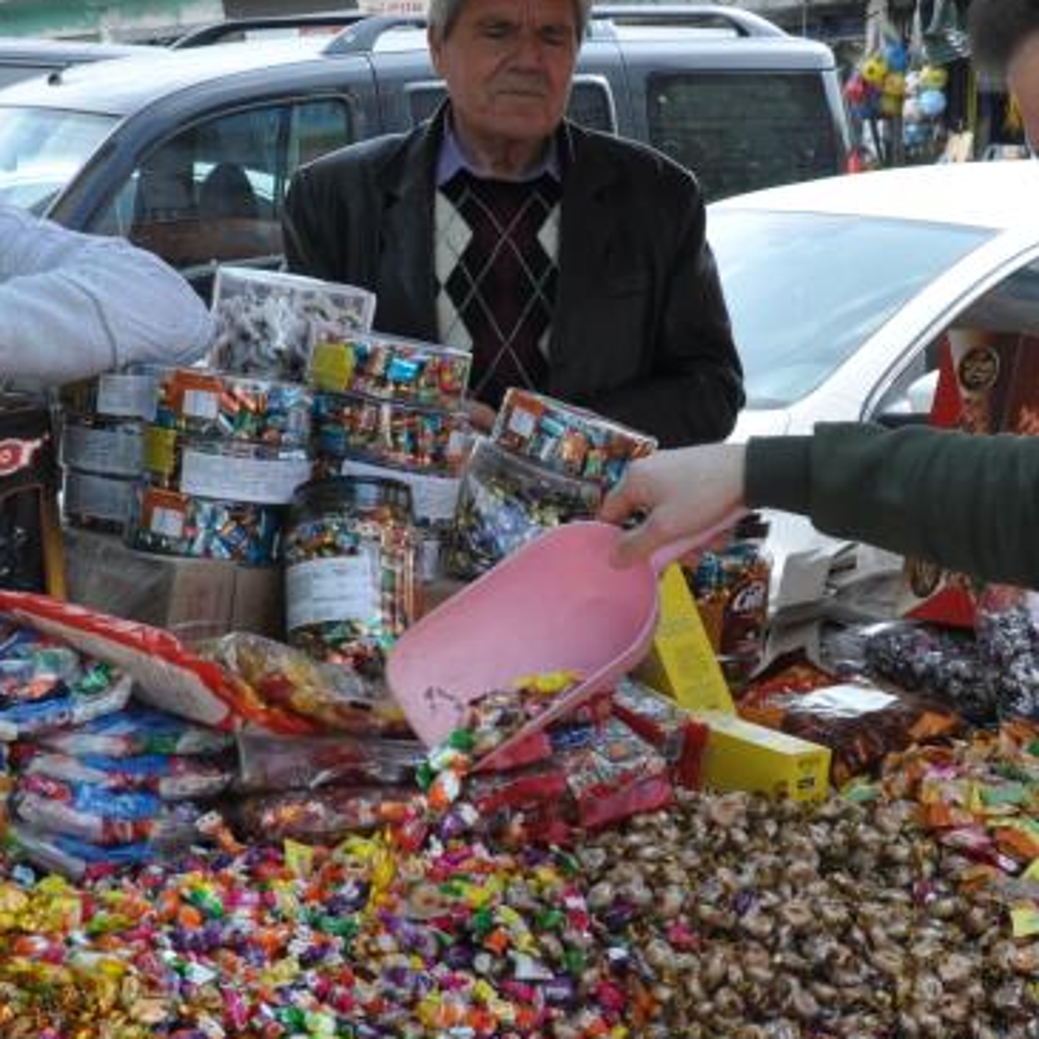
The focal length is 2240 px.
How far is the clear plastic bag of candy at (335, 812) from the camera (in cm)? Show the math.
Edge pixels: (229, 818), (421, 799)
Real size ≈ 25.2 cm
Apparent size = √((421 − 229)² + (818 − 799)²) = 193 px
Depth = focal length × real size ÷ apparent size = 2240 × 25.2 ÷ 193 = 292.5 cm
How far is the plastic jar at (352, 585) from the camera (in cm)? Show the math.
Edge pixels: (354, 475), (354, 669)
Real size ≈ 27.2 cm
Apparent size = 669 − 475 = 194 px
Depth = focal length × real size ÷ apparent size = 2240 × 27.2 ÷ 194 = 314.1 cm
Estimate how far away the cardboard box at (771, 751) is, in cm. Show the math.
Edge pixels: (701, 747), (831, 768)
Real size ≈ 19.3 cm
Apparent size = √((831 − 701)² + (768 − 747)²) = 132 px
Depth = focal length × real size ÷ apparent size = 2240 × 19.3 ÷ 132 = 327.5 cm
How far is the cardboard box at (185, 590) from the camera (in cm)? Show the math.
Edge pixels: (64, 570), (280, 614)
Real size ≈ 31.3 cm
Apparent size = √((280 − 64)² + (614 − 570)²) = 220 px
Depth = focal length × real size ÷ apparent size = 2240 × 31.3 ÷ 220 = 318.7 cm
